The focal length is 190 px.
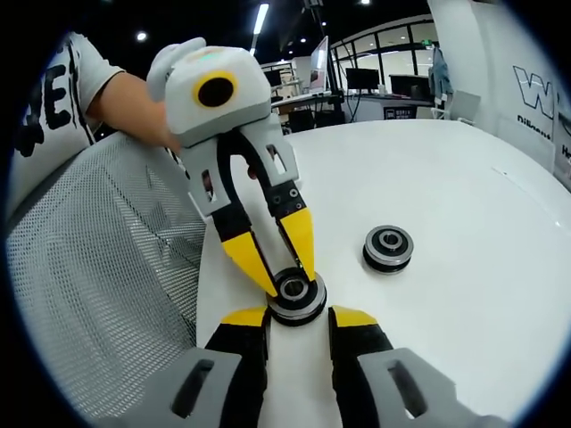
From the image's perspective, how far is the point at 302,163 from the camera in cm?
33.9

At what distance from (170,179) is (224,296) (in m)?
0.197

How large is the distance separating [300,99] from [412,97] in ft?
6.598

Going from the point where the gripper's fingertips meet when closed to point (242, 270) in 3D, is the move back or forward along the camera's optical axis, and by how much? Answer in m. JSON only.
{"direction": "forward", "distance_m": 0.041}

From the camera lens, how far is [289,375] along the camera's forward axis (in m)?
0.088

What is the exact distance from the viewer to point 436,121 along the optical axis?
0.567 metres

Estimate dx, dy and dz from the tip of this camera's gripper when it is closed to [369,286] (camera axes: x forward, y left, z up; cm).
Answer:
(0.5, -5.4, 1.0)

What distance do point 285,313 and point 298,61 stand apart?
18.409 ft

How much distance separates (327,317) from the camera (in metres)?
0.118

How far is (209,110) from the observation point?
8.5 cm

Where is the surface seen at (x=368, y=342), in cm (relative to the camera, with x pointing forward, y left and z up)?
(6.2, -3.1, -5.2)

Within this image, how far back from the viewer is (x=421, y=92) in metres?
1.521

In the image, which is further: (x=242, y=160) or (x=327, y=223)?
(x=242, y=160)

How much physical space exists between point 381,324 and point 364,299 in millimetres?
24

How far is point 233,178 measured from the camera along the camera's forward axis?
13.71 inches

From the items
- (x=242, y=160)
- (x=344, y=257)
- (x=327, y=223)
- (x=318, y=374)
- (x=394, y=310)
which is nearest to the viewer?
(x=318, y=374)

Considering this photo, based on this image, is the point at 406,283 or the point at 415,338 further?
the point at 406,283

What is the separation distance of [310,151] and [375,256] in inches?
12.37

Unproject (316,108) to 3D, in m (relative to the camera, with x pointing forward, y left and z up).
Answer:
(2.582, -0.347, 1.733)

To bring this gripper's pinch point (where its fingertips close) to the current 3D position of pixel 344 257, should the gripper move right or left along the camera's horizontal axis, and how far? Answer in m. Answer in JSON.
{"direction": "right", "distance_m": 0.040}

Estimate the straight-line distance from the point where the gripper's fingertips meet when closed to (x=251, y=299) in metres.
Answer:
0.042

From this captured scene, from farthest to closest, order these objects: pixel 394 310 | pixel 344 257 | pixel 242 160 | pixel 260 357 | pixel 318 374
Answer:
pixel 242 160 → pixel 344 257 → pixel 394 310 → pixel 318 374 → pixel 260 357

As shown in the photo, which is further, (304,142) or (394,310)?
(304,142)

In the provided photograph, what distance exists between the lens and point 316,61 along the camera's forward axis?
63.2 cm

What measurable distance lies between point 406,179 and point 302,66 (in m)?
5.346

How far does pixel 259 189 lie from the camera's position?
11.41 inches

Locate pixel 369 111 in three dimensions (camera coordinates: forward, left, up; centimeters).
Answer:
(179.8, -87.3, 123.4)
